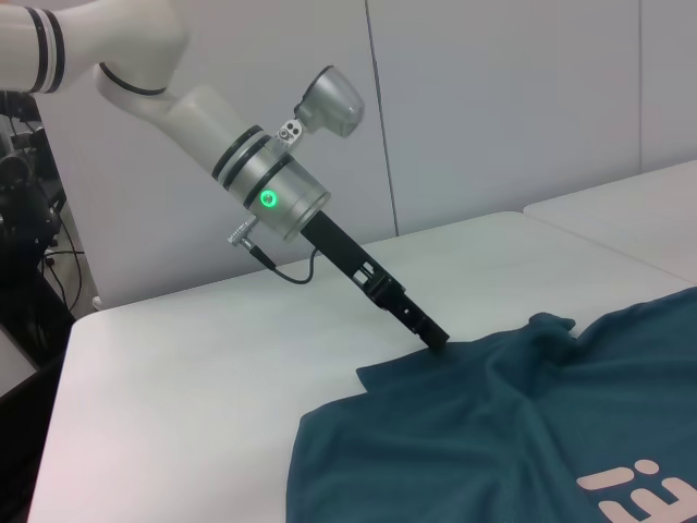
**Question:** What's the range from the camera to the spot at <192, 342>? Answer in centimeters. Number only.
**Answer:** 68.9

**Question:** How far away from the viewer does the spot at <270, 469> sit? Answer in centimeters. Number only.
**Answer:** 47.2

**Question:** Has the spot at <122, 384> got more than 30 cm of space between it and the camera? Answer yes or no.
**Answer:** Yes

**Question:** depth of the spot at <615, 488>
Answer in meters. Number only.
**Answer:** 0.394

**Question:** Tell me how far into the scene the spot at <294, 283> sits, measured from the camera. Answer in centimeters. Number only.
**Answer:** 80.2

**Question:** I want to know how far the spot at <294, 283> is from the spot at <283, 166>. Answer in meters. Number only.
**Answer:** 0.316

